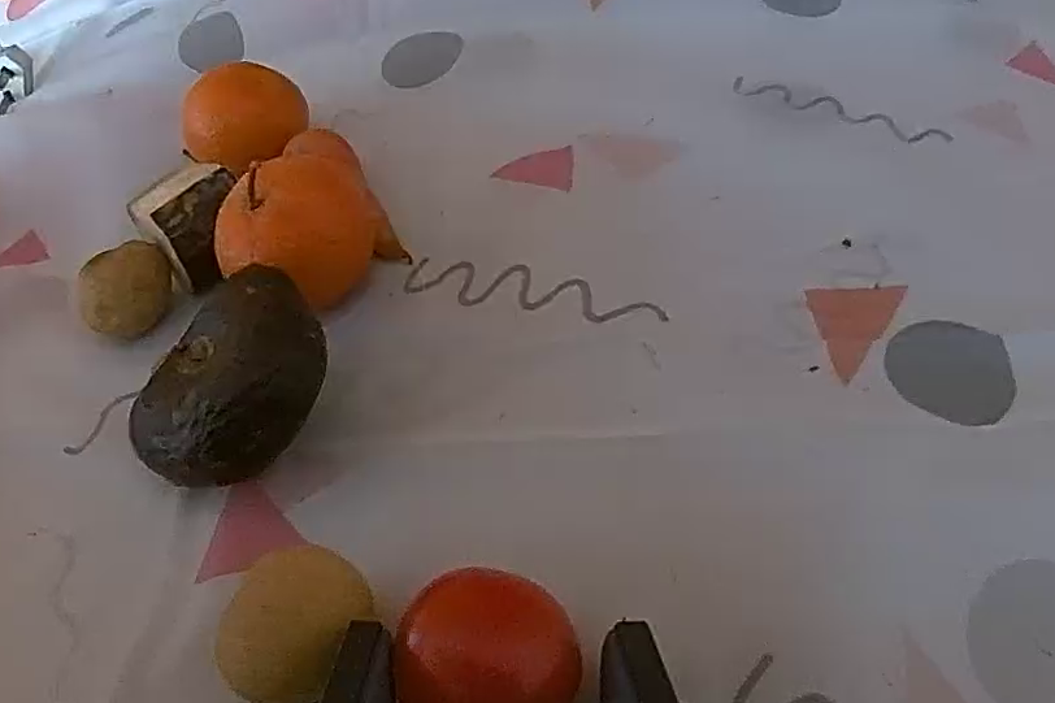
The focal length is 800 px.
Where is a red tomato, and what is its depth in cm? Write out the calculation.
Pixel: (487, 651)
Edge pixels: (395, 662), (581, 662)
Span in pixels = 581 - 395 = 186 px
Physical span ≈ 2.6 cm
Distance from the camera = focal length × physical span / span in pixels = 800 × 2.6 / 186 = 11.2 cm
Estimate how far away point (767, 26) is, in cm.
23.5
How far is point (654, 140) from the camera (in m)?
0.21
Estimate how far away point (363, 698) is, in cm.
9.7
